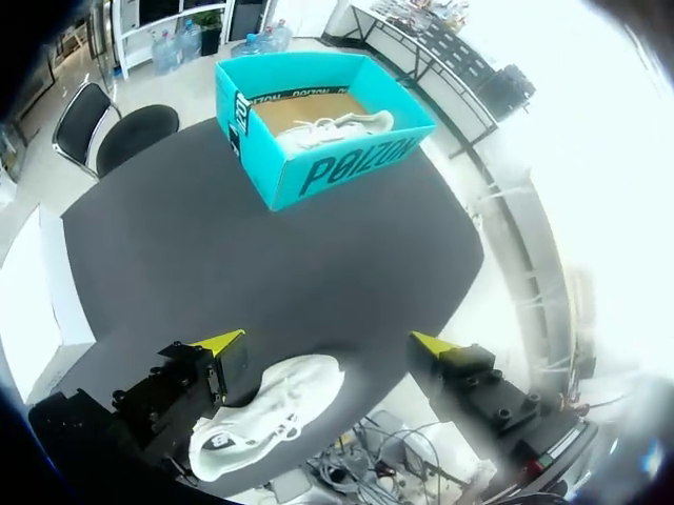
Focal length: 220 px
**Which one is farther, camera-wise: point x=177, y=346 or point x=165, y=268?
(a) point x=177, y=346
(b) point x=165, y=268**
(b)

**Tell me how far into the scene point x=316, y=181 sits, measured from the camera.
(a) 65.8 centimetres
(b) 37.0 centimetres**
(b)

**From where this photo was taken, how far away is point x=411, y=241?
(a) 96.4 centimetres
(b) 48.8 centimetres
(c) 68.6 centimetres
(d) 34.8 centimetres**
(b)

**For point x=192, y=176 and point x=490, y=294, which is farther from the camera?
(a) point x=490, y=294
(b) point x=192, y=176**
(a)

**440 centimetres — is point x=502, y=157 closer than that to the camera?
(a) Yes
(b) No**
(a)

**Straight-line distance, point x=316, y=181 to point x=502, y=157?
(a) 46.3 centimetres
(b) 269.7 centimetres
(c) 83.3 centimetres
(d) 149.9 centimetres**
(b)

